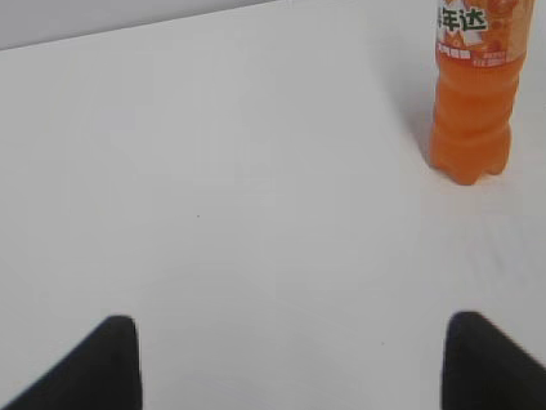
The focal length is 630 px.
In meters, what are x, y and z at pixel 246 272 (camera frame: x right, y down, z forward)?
(-0.019, 0.049, 0.463)

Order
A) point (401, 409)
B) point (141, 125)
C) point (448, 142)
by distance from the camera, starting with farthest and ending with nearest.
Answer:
point (141, 125)
point (448, 142)
point (401, 409)

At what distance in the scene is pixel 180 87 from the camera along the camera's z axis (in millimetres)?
633

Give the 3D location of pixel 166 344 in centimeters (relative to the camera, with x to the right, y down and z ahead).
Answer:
(-7.1, 9.4, 43.2)

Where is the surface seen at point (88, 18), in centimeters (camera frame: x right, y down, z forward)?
(-21.3, -21.4, 72.3)

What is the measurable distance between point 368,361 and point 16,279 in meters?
0.274

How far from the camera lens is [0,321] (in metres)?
0.465

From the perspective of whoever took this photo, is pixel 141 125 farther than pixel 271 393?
Yes

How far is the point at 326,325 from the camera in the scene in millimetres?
425

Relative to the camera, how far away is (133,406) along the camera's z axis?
0.116 m

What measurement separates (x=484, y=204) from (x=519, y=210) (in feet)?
0.080

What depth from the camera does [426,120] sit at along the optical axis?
0.547 m

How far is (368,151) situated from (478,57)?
0.479 feet

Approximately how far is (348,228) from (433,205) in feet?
0.221

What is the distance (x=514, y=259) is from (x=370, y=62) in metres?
0.260

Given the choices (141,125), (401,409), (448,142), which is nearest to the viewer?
(401,409)

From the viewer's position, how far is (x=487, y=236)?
0.455 m

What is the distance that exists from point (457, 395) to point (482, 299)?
330 millimetres

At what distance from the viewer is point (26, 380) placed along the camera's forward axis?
0.429m

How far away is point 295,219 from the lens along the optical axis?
49.2 cm

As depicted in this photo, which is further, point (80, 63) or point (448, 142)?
point (80, 63)

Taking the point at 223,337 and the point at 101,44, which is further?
the point at 101,44

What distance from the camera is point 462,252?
45.0cm
